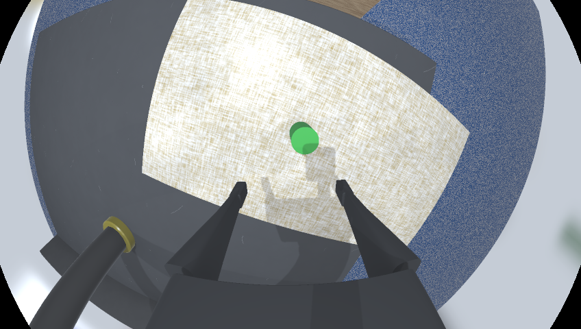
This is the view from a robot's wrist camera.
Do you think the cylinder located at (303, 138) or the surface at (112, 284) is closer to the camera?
The cylinder located at (303, 138).

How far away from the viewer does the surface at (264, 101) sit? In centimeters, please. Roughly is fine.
About 23 centimeters.

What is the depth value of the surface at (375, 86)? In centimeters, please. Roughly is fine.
About 23 centimeters.

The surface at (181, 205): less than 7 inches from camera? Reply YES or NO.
NO.

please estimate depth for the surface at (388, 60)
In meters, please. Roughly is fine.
About 0.21 meters.

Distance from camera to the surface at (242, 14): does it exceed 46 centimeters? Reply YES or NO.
NO.

